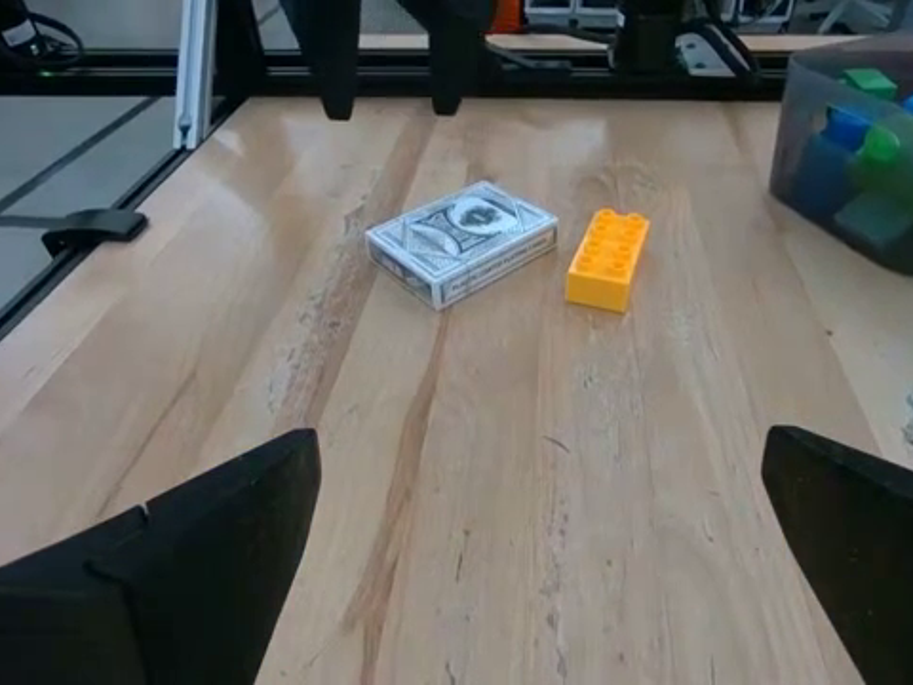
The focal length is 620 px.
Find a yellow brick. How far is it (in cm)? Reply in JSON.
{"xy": [607, 257], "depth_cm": 32.2}
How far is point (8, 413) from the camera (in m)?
0.278
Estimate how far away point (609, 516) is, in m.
0.231
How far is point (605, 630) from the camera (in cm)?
20.0
